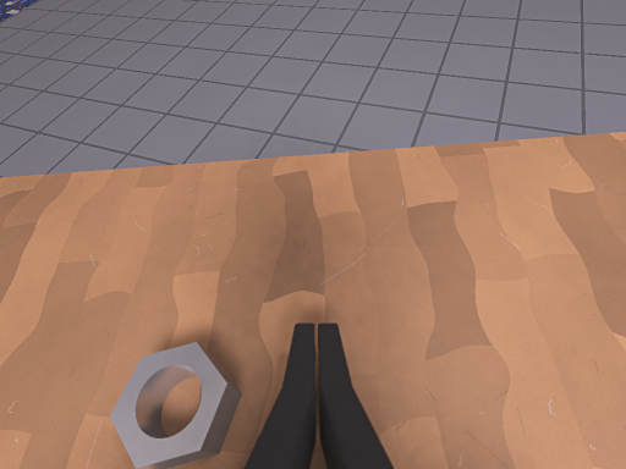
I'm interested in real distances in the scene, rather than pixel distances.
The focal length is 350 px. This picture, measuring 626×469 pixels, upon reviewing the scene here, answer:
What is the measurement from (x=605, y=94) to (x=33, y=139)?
35.1 cm

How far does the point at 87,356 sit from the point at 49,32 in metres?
0.349

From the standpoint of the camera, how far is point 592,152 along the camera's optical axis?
167mm

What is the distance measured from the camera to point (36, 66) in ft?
0.958

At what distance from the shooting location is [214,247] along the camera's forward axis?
160 mm

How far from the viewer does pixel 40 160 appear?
0.709 feet

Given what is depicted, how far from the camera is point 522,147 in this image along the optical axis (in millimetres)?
174

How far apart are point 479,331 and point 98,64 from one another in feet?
1.088

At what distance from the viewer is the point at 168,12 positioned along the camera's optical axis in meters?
0.325

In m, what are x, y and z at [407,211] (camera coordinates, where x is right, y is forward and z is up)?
(0.044, 0.159, 0.010)

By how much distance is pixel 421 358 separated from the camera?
0.400ft

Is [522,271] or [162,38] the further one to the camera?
[162,38]

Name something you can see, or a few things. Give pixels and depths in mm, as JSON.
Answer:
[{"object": "nut", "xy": [152, 396], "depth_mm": 116}]

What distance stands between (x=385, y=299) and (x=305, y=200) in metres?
0.063

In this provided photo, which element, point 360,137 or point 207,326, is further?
point 360,137

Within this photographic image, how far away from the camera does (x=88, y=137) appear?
225 mm

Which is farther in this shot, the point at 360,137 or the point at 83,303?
the point at 360,137

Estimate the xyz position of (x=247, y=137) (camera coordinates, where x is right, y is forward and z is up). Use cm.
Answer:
(-3.9, 20.6, 5.8)
